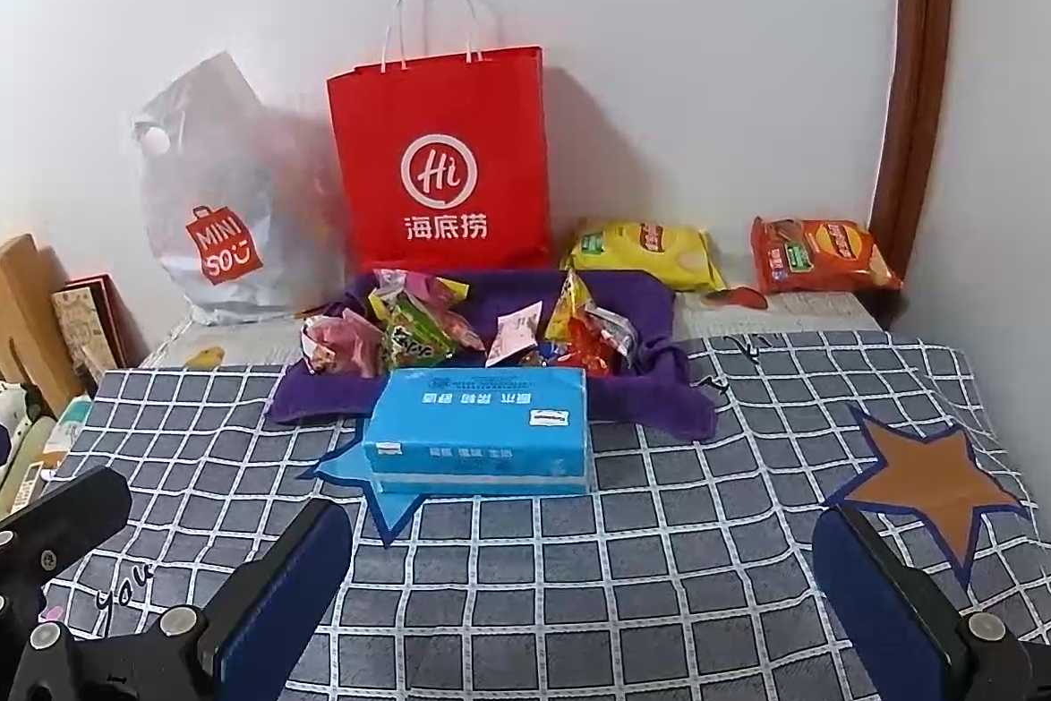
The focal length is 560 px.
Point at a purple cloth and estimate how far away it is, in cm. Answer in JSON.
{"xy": [649, 390], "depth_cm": 43.7}
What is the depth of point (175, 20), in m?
0.49
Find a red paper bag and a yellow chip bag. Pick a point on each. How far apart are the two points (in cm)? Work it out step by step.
Red paper bag: at (440, 141), depth ~ 53.2 cm
Yellow chip bag: at (673, 253), depth ~ 63.7 cm
Offset across the image ~ 27.4 cm
Depth offset = 63.7 - 53.2 = 10.5 cm
Distance = sqrt(offset across the image**2 + depth offset**2) = sqrt(27.4**2 + 10.5**2) = 29.3 cm
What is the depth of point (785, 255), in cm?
64.2
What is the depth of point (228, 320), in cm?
59.5
